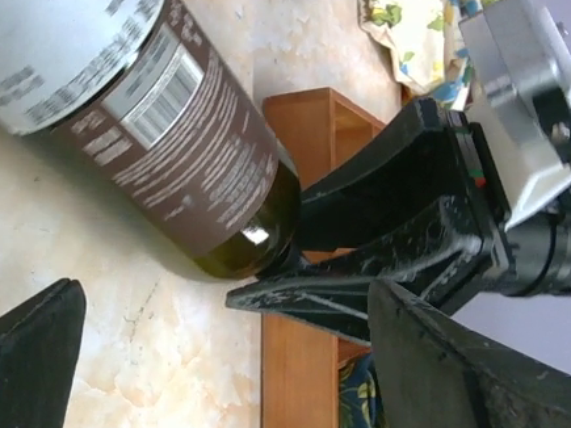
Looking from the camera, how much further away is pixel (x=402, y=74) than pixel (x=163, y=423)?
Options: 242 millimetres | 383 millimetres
383 millimetres
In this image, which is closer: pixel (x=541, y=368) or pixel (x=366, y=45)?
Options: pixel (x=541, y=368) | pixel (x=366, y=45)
pixel (x=541, y=368)
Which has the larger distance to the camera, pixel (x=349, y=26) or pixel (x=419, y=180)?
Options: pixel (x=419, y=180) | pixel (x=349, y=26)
pixel (x=349, y=26)
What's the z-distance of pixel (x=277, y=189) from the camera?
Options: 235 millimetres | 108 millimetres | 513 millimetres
235 millimetres
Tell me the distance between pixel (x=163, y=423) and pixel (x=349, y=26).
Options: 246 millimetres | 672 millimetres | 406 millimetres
406 millimetres
